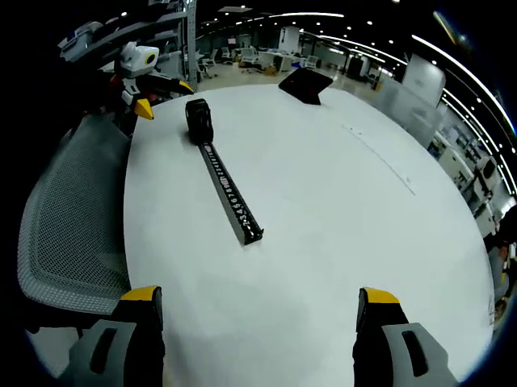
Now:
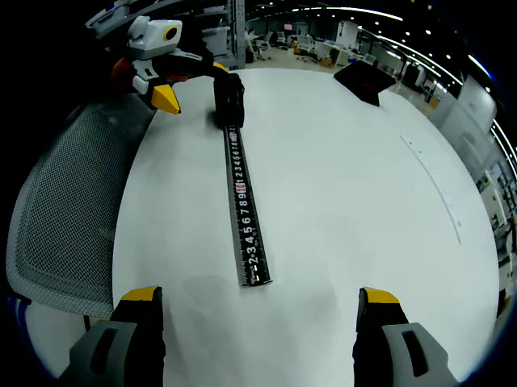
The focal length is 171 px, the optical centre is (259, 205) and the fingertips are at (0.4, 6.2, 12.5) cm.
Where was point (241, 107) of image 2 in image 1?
[211, 126]
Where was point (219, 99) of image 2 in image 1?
[191, 121]
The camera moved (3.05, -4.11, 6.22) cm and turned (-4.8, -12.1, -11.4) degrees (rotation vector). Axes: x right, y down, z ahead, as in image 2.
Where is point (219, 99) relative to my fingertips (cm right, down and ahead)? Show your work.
Same point in image 1: (191, 121)
Lens distortion: too large to triangulate
Estimated depth ≈ 22.2 cm
Right of the camera ≈ -6.3 cm
Down from the camera ≈ -16.3 cm
Offset = (right, down, depth) - fingertips = (-6.3, -16.3, 22.2) - (0.4, 6.2, 12.5) = (-6.7, -22.5, 9.7) cm
Between the fingers? no
